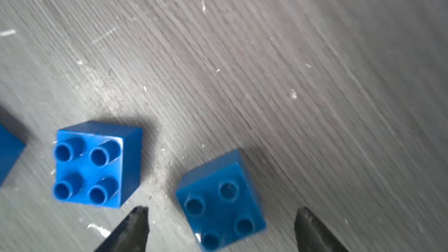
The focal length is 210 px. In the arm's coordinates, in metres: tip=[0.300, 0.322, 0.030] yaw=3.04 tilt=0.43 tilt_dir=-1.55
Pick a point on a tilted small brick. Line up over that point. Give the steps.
Tilted small brick: at (222, 201)
Where the gripper would land: (233, 217)
Error right in the image ≈ -0.004 m
Error up in the image ≈ 0.010 m
Image right, in the arm's axes = (cos(yaw), sin(yaw)) = (cos(3.04), sin(3.04)) = (-0.995, 0.101)
Image up, in the arm's axes = (-sin(yaw), cos(yaw)) = (-0.101, -0.995)
Move = error right × image right + error up × image up = -0.004 × (-0.995, 0.101) + 0.010 × (-0.101, -0.995) = (0.003, -0.010) m
Goal = tip + move = (0.300, 0.322) + (0.003, -0.010) = (0.303, 0.312) m
Length of the move = √(0.003² + (-0.010)²) = 0.010 m
Lined up already (within 0.02 m)? 0.010 < 0.02, so yes
